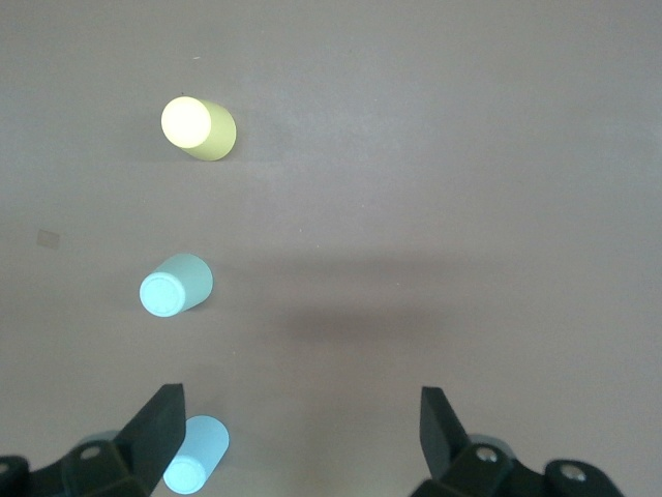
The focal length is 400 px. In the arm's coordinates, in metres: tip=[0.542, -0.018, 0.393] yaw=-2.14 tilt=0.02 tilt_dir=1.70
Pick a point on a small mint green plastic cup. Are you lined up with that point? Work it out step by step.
Small mint green plastic cup: at (180, 284)
Where the gripper would land: (327, 256)
Error right in the image ≈ -0.175 m
Error up in the image ≈ -0.019 m
Image right, in the arm's axes = (cos(yaw), sin(yaw)) = (cos(-2.14), sin(-2.14)) = (-0.539, -0.842)
Image up, in the arm's axes = (-sin(yaw), cos(yaw)) = (0.842, -0.539)
Move = error right × image right + error up × image up = -0.175 × (-0.539, -0.842) + (-0.019) × (0.842, -0.539) = (0.078, 0.158) m
New position = tip + move = (0.542, -0.018) + (0.078, 0.158) = (0.620, 0.140) m
Distance to move = √(0.078² + 0.158²) = 0.176 m
Lined up (within 0.02 m)? 0.176 ≥ 0.02, so no
